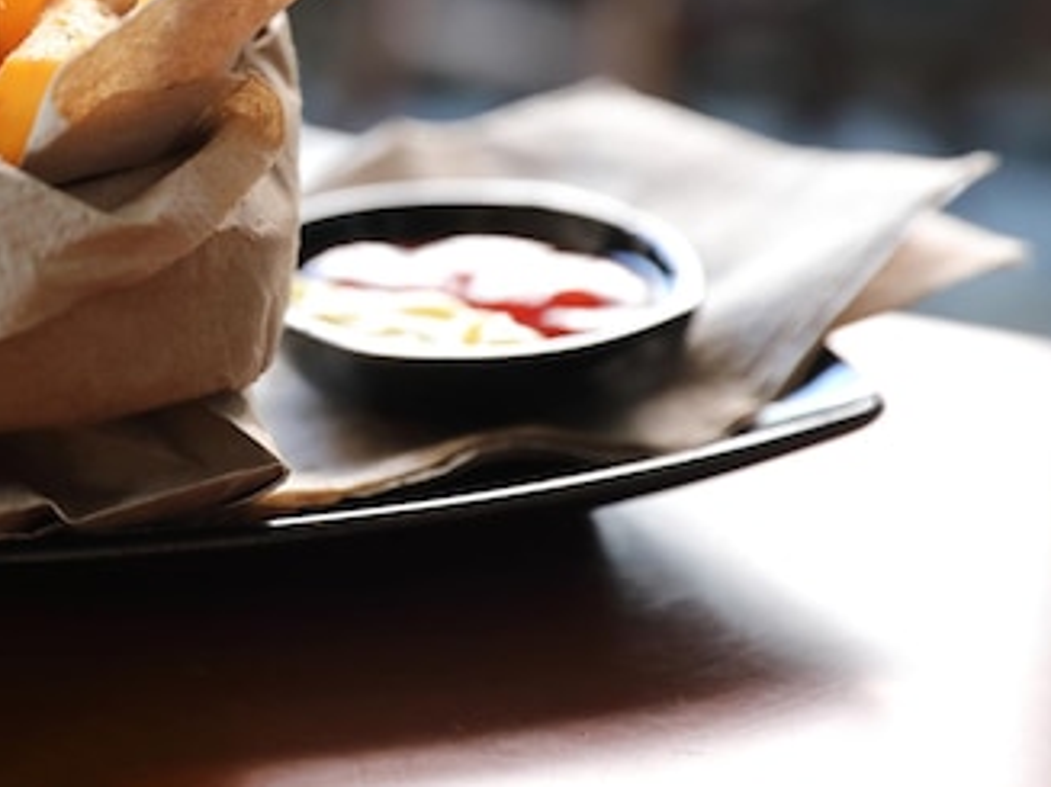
| which nearer the beige napkin at (727, 213) vs the black plate at (396, 509) | The black plate. |
| the small black bowl at (503, 364) estimated length | 0.070 m. |
| the small black bowl at (503, 364) depth (from camera) | 0.718 m. |
